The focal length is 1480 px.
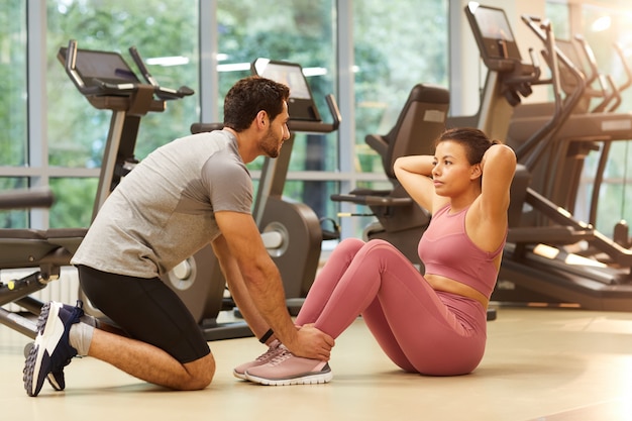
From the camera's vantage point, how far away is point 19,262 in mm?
6210

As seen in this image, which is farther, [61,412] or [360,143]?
[360,143]

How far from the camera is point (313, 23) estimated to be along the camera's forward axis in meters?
12.9

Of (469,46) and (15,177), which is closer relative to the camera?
(15,177)

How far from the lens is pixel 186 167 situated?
463cm

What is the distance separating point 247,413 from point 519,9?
1084 centimetres

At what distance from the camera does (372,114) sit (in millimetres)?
13601

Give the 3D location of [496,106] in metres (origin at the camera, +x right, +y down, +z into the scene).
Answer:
(1.16, -0.67, 9.49)

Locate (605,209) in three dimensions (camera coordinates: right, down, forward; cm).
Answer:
(333, -1, 1705)

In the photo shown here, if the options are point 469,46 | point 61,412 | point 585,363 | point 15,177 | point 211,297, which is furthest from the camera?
point 469,46

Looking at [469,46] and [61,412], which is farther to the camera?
[469,46]

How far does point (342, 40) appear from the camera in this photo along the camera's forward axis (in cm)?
1307

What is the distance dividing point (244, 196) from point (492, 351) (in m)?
2.24

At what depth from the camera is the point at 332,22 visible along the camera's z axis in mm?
13133

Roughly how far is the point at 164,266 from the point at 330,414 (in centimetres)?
92

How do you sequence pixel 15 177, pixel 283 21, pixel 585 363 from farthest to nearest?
pixel 283 21
pixel 15 177
pixel 585 363

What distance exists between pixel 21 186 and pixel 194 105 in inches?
80.5

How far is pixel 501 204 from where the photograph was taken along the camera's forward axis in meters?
4.83

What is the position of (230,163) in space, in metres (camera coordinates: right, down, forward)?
(-0.26, -0.15, 4.55)

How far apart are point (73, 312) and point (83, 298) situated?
3257mm

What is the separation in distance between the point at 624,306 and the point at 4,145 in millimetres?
4125

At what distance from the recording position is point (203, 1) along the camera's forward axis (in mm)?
11437

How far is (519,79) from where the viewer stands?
9.34 m
